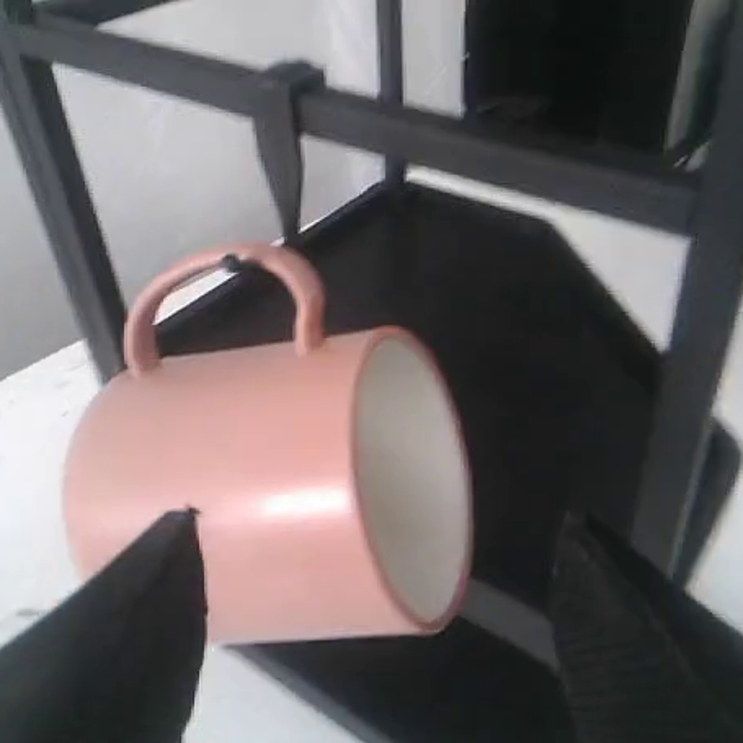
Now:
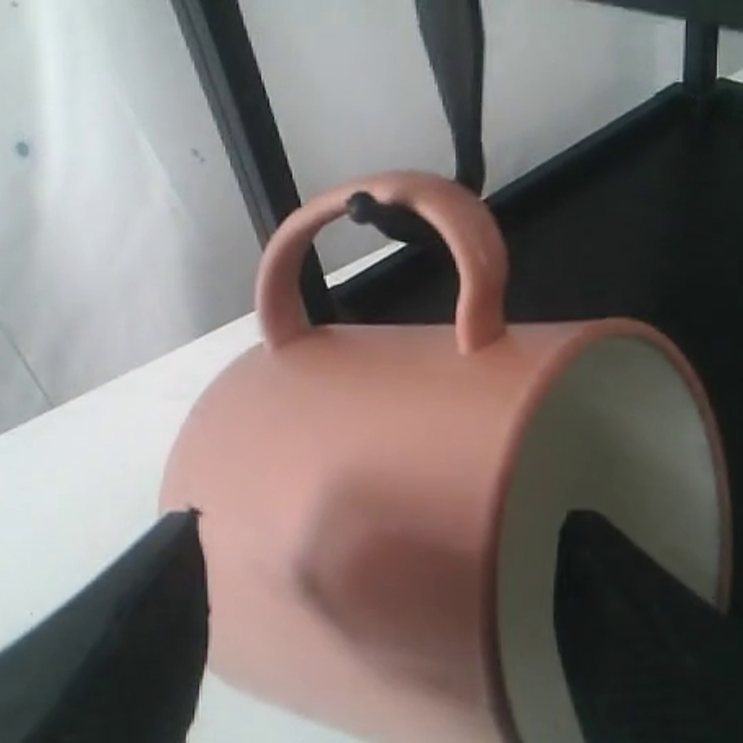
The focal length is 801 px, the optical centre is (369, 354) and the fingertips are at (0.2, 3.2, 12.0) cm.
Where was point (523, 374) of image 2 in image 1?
[348, 364]
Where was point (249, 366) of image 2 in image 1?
[122, 392]
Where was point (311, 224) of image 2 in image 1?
[178, 278]
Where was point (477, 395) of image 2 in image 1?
[323, 381]
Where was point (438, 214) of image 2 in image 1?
[279, 267]
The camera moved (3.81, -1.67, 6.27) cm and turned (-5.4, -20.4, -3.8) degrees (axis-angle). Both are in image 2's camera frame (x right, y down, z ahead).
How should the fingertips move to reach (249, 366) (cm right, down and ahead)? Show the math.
In image 1: (122, 392)
Lens distortion: small
Without the rotation = (122, 392) rotated by (5.4, 20.4, 3.8) degrees = (415, 309)
Parallax in x = 415 - 249 = 166 px
Pixels from centre = 415 - 369 = 46 px
Depth = (focal length * move right - pixels from centre * move ahead) / parallax = (801 * 3.81 - 46 * 6.27) / 166 = (3051.81 - 288.42) / 166 = 2763.39 / 166 = 16.6 cm
Right of the camera = (x - centre x) * depth / focal length = (249 - 369) * 16.6 / 801 = -2.5 cm
Down from the camera = (y - centre y) * depth / focal length = (366 - 354) * 16.6 / 801 = 0.2 cm
Offset = (right, down, depth) - fingertips = (-2.5, 0.2, 16.6) - (0.2, 3.2, 12.0) = (-2.7, -3.0, 4.6) cm
Between the fingers? no
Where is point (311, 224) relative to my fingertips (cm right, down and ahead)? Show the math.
In image 1: (178, 278)
Lens distortion: small
Without the rotation = (178, 278) rotated by (5.4, 20.4, 3.8) degrees = (475, 199)
Parallax in x = 475 - 311 = 164 px
Pixels from centre = 475 - 369 = 106 px
Depth = (focal length * move right - pixels from centre * move ahead) / parallax = (801 * 3.81 - 106 * 6.27) / 164 = (3051.81 - 664.62) / 164 = 2387.19 / 164 = 14.6 cm
Right of the camera = (x - centre x) * depth / focal length = (311 - 369) * 14.6 / 801 = -1.1 cm
Down from the camera = (y - centre y) * depth / focal length = (224 - 354) * 14.6 / 801 = -2.4 cm
Offset = (right, down, depth) - fingertips = (-1.1, -2.4, 14.6) - (0.2, 3.2, 12.0) = (-1.3, -5.6, 2.6) cm
Between the fingers? no
